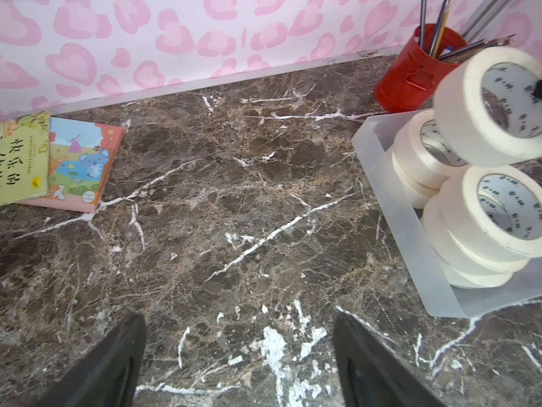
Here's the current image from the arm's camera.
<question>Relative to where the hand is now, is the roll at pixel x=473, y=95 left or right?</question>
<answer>right</answer>
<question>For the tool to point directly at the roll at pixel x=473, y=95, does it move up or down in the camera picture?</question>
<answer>up</answer>
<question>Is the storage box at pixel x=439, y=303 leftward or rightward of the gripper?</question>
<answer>right</answer>
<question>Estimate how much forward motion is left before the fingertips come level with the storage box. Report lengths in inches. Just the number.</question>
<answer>6.3</answer>
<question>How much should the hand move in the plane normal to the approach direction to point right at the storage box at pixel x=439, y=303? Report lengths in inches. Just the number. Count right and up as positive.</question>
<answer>10.3, -7.2</answer>
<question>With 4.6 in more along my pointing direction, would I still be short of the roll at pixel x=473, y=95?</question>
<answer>Yes</answer>
